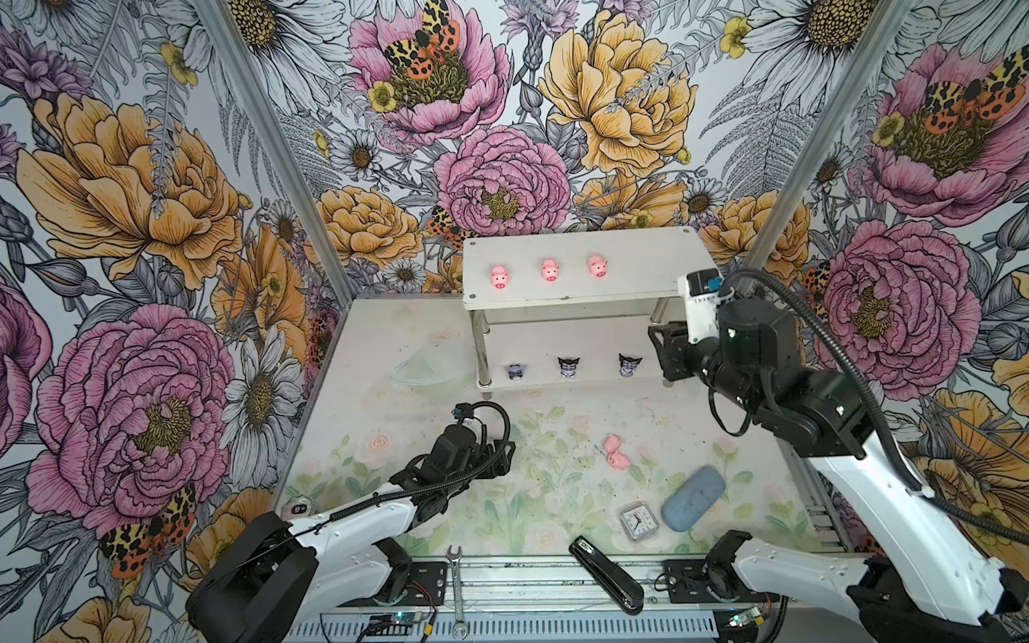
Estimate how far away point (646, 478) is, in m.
0.886
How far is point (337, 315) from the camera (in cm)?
121.7
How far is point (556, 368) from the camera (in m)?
0.959
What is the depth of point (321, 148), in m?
0.916
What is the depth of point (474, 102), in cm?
85.6
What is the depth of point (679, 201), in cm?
103.9
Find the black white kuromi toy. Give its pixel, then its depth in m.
(568, 366), 0.939 m
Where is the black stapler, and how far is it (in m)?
(615, 583), 0.706 m
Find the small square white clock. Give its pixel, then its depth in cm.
(640, 522), 80.5 cm
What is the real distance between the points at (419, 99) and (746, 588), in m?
1.074
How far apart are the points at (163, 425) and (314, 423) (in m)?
0.337
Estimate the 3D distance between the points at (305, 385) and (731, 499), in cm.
103.5
